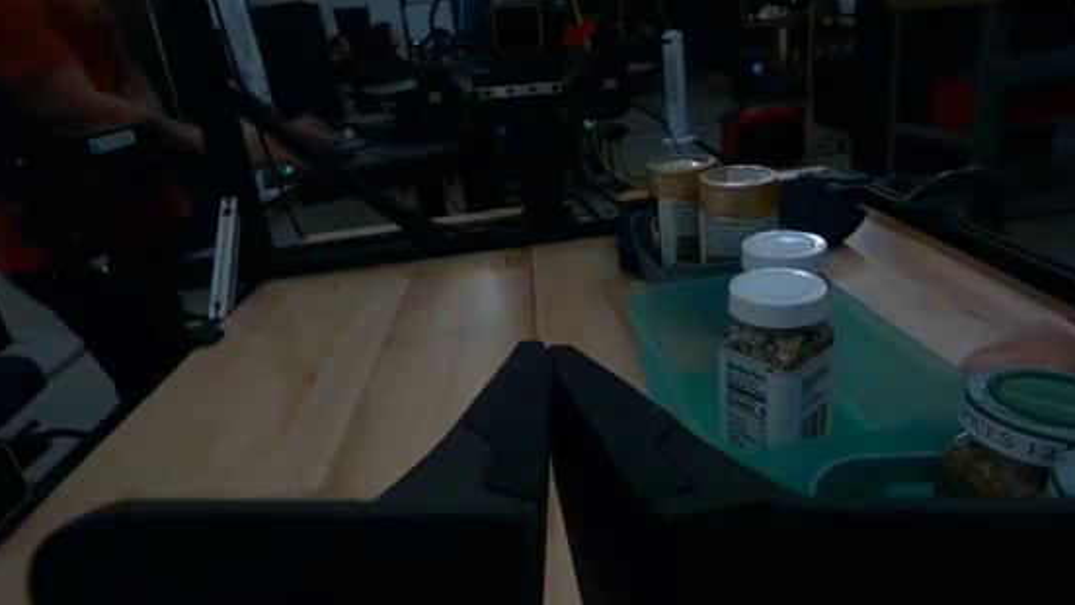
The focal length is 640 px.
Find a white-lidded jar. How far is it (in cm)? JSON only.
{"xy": [777, 344], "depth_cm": 29.5}
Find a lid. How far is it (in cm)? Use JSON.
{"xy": [777, 295], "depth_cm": 29.6}
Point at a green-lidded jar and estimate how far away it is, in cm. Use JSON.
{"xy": [1038, 412], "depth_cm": 18.5}
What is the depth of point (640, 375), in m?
0.45
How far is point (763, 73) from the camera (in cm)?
424.0
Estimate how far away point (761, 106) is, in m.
3.95
